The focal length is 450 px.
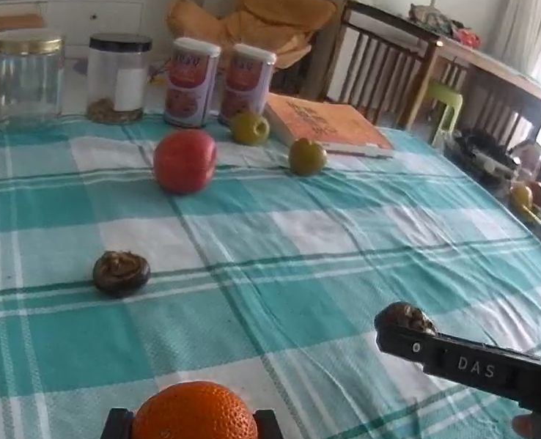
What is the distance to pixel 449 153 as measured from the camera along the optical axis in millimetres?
1063

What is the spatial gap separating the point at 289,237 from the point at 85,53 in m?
2.614

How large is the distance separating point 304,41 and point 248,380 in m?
2.127

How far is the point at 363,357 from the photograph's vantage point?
0.346 metres

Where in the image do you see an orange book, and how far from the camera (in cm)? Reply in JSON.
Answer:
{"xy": [330, 126], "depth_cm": 72.4}

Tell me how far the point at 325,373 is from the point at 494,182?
0.854 meters

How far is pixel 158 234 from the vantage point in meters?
0.403

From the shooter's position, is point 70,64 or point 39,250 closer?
point 39,250

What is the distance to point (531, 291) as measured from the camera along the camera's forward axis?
21.41 inches

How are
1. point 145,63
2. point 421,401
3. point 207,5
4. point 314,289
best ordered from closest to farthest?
point 421,401, point 314,289, point 145,63, point 207,5

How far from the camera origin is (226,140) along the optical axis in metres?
0.624

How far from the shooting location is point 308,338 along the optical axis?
34.6cm

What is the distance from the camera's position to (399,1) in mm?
2634

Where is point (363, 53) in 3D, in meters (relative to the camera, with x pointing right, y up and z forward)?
(0.557, 0.965, 2.473)

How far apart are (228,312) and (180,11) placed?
6.652 ft

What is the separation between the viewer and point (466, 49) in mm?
2036

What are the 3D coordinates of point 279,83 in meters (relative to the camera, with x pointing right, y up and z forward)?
(0.077, 0.832, 2.682)

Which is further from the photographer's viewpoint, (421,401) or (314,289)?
(314,289)
